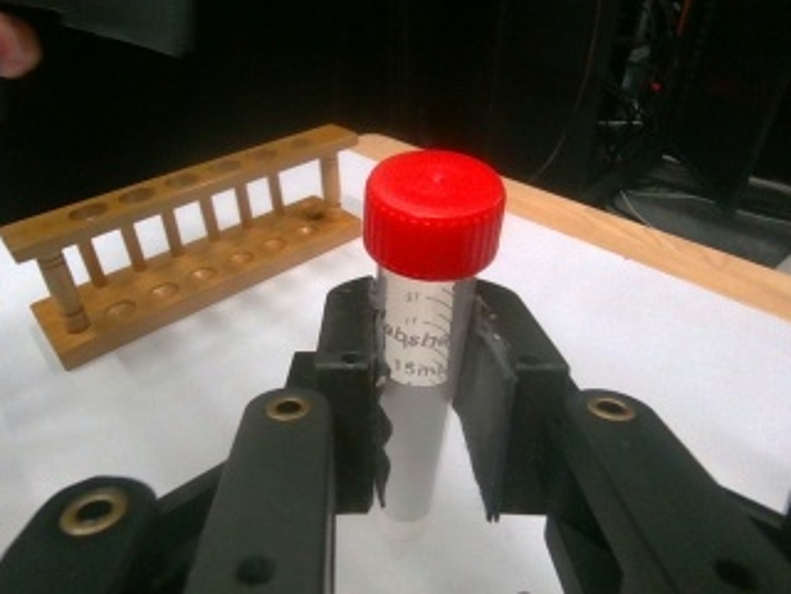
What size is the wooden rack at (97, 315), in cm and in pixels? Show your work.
Physical size ≈ 21.6 cm
Opposite edges: (49, 292), (338, 168)
Size in pixels = √((338 − 49)² + (292 − 168)²) = 314 px
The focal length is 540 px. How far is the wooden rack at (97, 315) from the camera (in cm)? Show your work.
Distance from the camera = focal length × physical size / size in pixels = 540 × 21.6 / 314 = 37.1 cm
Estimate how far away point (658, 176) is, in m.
1.944
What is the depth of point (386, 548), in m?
0.229
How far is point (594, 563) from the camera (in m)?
0.065
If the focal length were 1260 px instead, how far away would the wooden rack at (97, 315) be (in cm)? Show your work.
Distance from the camera = focal length × physical size / size in pixels = 1260 × 21.6 / 314 = 86.7 cm
